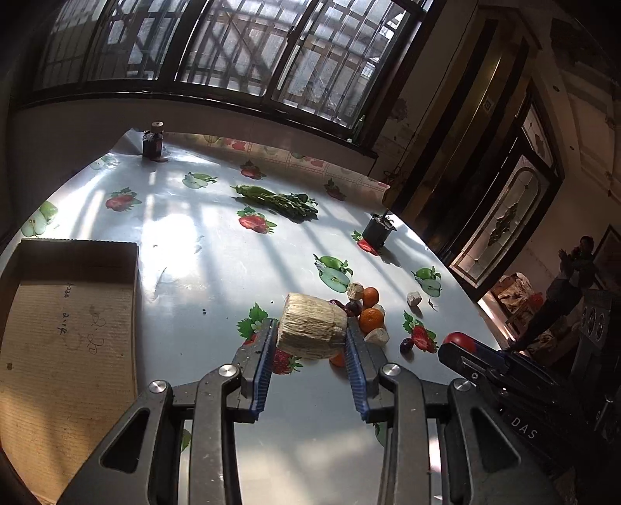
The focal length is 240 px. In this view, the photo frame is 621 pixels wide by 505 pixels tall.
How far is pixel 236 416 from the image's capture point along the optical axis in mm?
60

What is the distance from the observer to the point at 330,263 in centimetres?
42.2

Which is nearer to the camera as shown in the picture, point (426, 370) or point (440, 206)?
point (426, 370)

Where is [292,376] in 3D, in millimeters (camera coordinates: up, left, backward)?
(-122, 18, -232)

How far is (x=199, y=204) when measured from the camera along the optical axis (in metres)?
0.406

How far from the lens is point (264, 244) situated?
1.277 feet

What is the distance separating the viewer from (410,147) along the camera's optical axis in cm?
138.8

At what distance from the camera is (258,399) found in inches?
2.54

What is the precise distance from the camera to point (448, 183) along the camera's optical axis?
49.51 inches

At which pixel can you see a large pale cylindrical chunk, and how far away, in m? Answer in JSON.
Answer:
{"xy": [313, 328], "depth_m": 0.104}

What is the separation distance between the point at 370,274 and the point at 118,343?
1.365ft

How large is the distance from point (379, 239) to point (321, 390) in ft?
1.292

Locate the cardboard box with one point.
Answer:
(66, 330)

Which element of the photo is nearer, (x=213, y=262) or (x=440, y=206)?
(x=213, y=262)

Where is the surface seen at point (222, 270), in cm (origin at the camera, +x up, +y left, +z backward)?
(-1.1, 11.8, -30.8)

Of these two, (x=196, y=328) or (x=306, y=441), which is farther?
(x=196, y=328)

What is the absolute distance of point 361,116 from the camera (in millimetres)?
1272

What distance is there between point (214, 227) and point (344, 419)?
335mm

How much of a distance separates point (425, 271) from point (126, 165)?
2.548 ft
